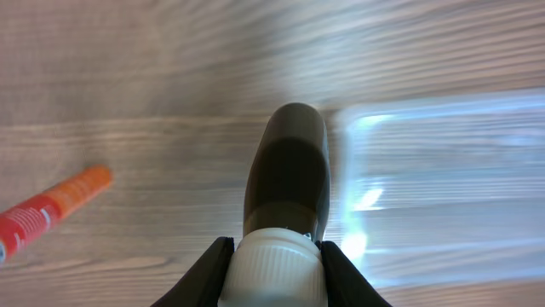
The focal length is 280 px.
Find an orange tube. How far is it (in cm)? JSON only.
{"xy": [27, 220], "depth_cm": 18.9}
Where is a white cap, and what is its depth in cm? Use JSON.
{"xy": [275, 277], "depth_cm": 7.0}
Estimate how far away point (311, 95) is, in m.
0.260
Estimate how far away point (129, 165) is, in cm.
28.1
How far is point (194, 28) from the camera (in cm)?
24.3
